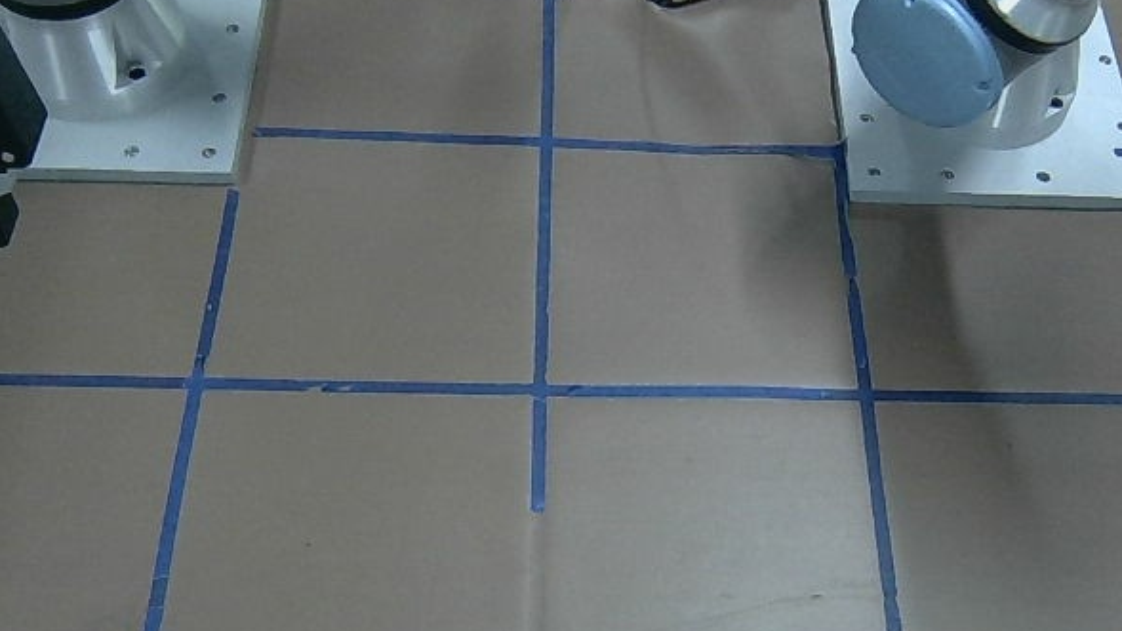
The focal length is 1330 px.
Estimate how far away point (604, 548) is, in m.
0.904
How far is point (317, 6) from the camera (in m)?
1.156
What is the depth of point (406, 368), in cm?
97.1
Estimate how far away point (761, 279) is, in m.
1.033
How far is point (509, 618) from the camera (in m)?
0.874
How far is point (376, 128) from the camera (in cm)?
109.0
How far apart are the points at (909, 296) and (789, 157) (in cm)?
16.2
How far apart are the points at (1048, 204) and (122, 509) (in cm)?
75.1
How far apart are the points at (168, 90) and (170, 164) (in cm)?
7.6
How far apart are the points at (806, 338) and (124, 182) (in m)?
0.549
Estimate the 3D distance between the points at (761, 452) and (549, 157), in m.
0.324
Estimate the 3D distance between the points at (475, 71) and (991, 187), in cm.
44.3
